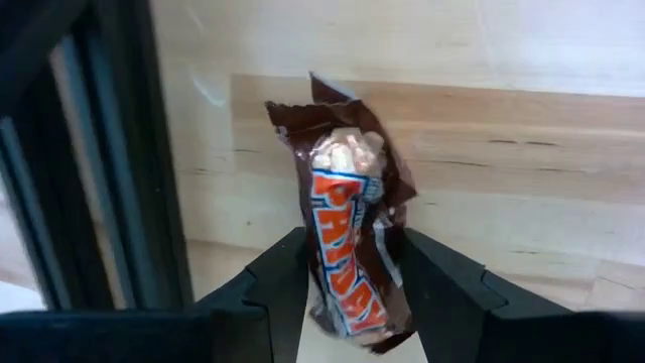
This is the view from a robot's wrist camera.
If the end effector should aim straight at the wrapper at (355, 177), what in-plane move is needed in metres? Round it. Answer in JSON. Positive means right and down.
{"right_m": 0.00, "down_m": -0.03}
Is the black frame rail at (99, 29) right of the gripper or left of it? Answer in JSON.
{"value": "left"}
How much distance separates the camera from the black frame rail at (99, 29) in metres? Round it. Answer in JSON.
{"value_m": 0.10}
